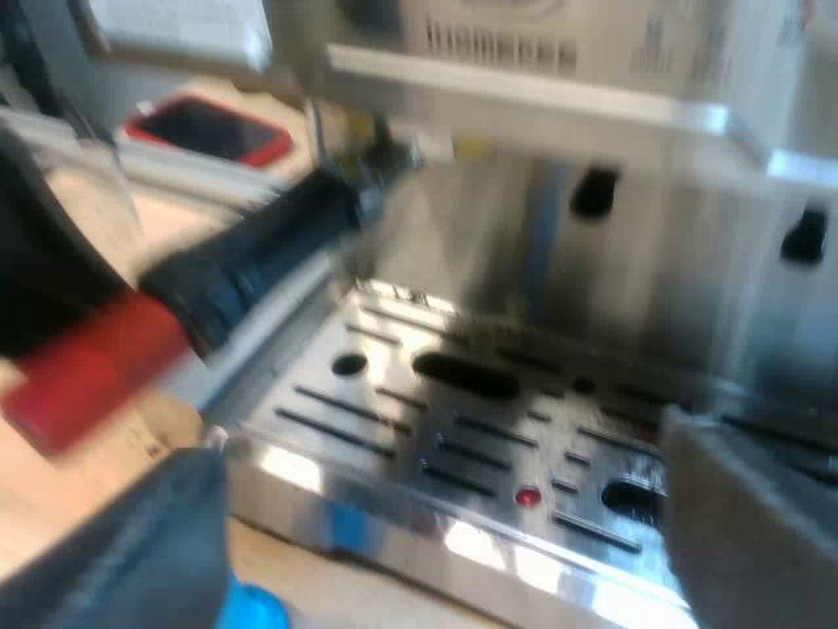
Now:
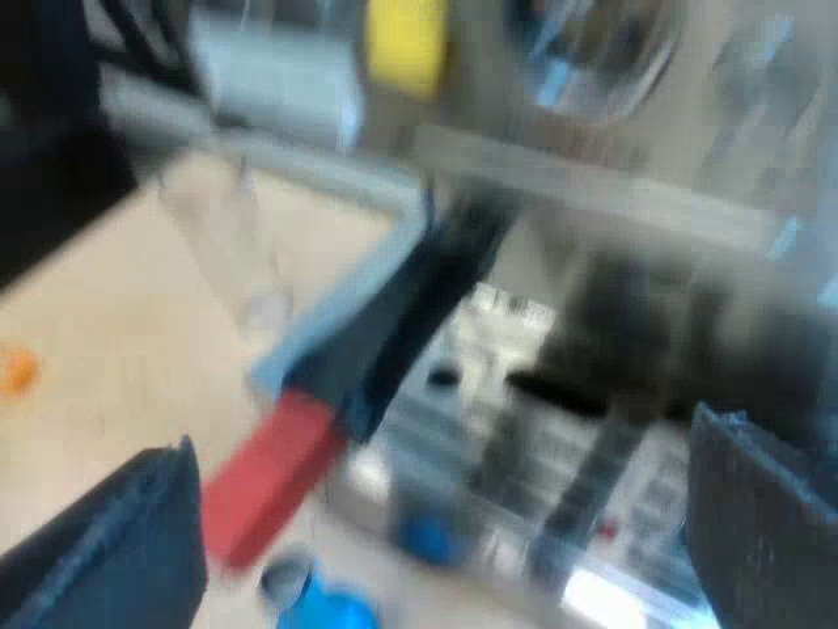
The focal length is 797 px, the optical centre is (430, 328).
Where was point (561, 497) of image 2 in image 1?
[478, 474]
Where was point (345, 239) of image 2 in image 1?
hidden
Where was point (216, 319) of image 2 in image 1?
hidden
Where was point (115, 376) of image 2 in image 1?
out of view
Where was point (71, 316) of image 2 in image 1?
out of view
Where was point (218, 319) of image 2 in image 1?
hidden
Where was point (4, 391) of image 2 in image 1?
out of view
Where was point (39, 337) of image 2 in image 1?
out of view
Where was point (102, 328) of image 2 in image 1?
out of view
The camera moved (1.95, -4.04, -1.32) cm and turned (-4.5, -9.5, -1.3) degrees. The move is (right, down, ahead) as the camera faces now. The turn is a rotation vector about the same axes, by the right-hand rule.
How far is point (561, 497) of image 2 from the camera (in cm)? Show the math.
In image 1: (478, 474)
Lens distortion: small
Without the rotation = (478, 474) rotated by (4.5, 9.5, 1.3) degrees = (609, 415)
Disparity in y = 415 − 497 = -82 px
Pixels from centre = 415 − 328 = 87 px
Depth = (focal length × move down − pixels from centre × move ahead) ÷ disparity = (797 × (-4.04) − 87 × (-1.32)) ÷ (-82) = (-3219.88 − (-114.84)) ÷ (-82) = -3105.04 ÷ (-82) = 37.9 cm
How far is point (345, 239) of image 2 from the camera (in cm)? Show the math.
In image 1: hidden, so can't triangulate
Depth by eye ≈ 63.4 cm
